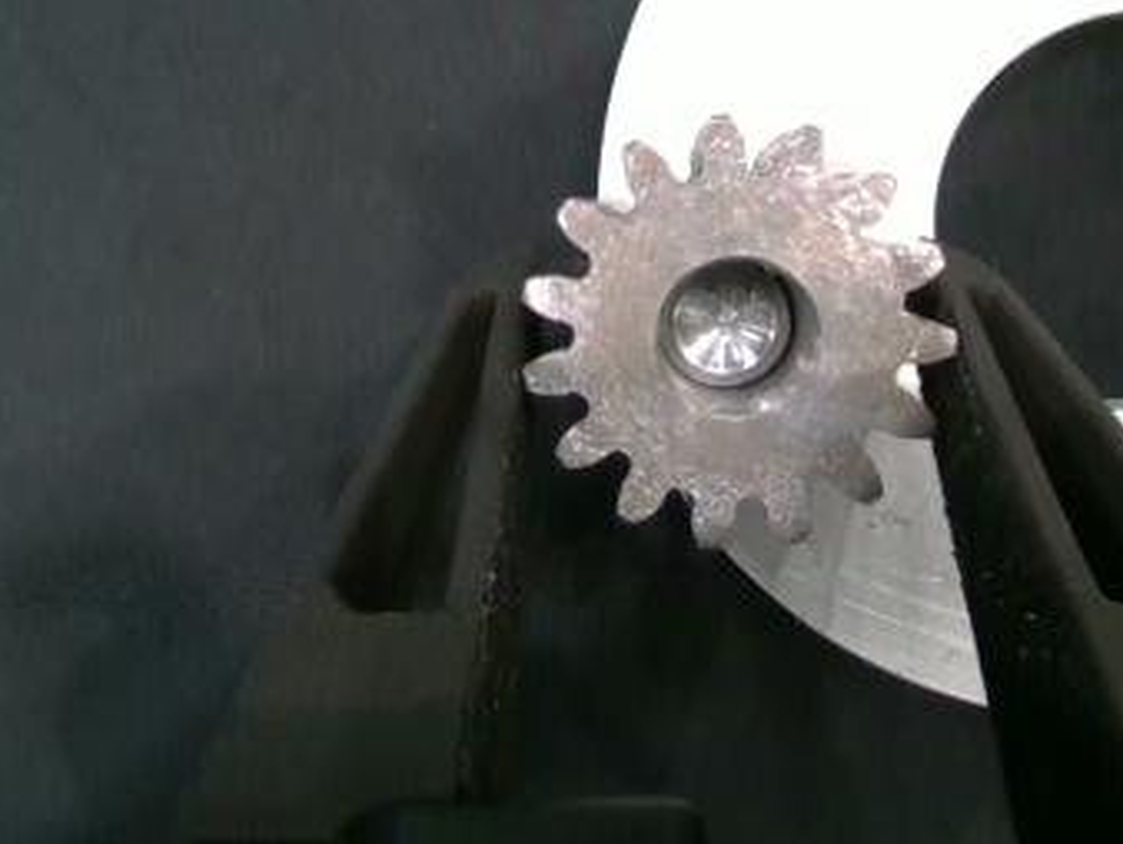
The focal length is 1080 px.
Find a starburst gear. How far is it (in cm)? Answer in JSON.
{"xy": [749, 330], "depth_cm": 11.0}
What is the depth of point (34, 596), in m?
0.164
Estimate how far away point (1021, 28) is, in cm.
13.4
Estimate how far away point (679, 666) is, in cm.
15.6
